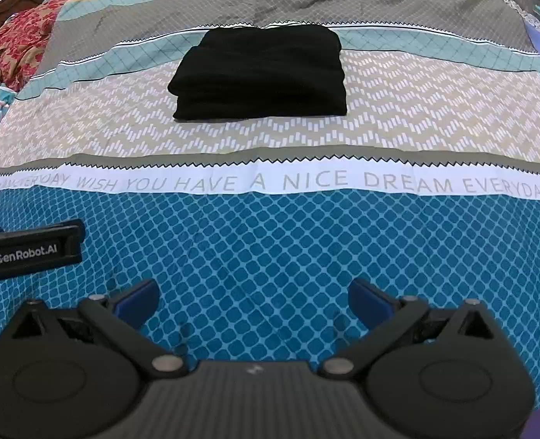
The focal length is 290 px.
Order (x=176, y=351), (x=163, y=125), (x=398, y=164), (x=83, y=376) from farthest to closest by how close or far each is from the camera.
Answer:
(x=163, y=125) > (x=398, y=164) > (x=176, y=351) > (x=83, y=376)

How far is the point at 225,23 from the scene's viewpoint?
0.455 m

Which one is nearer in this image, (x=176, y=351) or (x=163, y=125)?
(x=176, y=351)

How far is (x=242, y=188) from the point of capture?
0.263 meters

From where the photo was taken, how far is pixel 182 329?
0.188 meters

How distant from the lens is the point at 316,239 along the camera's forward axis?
0.220 m

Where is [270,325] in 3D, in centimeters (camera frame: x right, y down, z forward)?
(0.1, 7.2, 18.8)

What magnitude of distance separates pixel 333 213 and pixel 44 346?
21.0 cm

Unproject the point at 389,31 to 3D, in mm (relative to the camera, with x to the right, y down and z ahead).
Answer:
(220, -333, 409)

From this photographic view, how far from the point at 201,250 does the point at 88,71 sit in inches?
21.76

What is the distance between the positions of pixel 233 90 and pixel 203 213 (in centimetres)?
15.2

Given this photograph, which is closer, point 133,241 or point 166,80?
point 133,241

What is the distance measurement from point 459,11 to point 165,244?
67.8cm

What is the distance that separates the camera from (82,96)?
1.455 ft

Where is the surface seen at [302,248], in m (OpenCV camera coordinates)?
(0.025, 0.022, 0.218)

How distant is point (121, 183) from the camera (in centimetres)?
29.5

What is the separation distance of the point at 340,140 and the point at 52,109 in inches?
21.95

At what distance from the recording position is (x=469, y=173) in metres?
0.233

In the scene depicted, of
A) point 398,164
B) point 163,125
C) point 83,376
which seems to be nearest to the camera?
point 83,376

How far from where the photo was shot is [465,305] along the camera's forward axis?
0.077 meters

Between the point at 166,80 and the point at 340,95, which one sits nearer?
the point at 340,95

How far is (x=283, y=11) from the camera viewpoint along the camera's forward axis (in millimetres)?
457

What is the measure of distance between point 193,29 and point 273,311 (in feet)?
1.722
